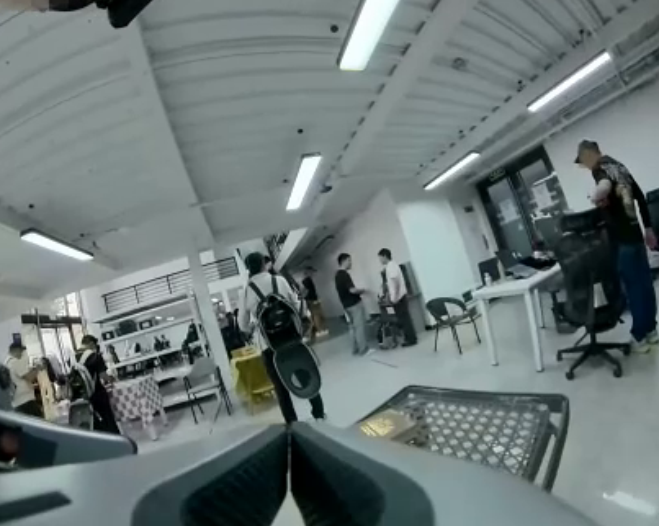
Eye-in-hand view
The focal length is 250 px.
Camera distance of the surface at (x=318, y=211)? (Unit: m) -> 4.5
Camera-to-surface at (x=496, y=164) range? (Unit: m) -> 4.3
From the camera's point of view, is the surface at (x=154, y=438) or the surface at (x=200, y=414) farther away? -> surface at (x=200, y=414)
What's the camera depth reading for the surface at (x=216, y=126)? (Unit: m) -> 2.0
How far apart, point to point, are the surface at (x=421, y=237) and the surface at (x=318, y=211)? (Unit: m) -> 1.9
